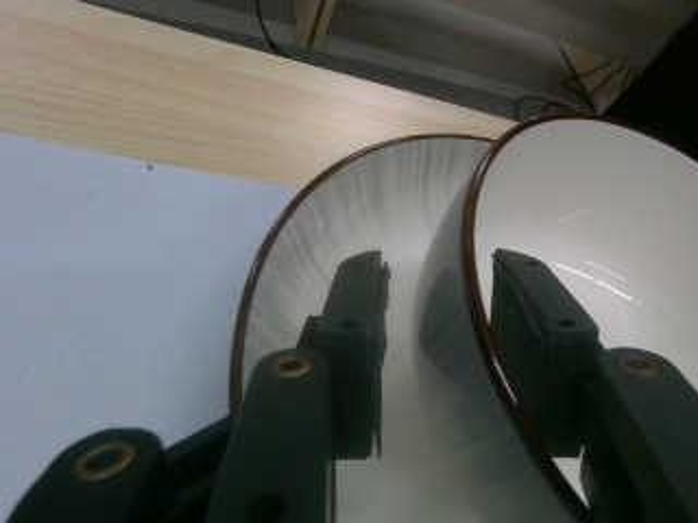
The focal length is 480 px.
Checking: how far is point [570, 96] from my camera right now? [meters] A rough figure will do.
1.78 m from the camera.
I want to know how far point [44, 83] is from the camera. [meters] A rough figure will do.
0.19 m.
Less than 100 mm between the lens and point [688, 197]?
No.
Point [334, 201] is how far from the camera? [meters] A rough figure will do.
Looks like 0.14 m.
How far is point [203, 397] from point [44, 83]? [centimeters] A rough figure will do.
Straight line: 14 cm.
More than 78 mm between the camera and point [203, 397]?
Yes.
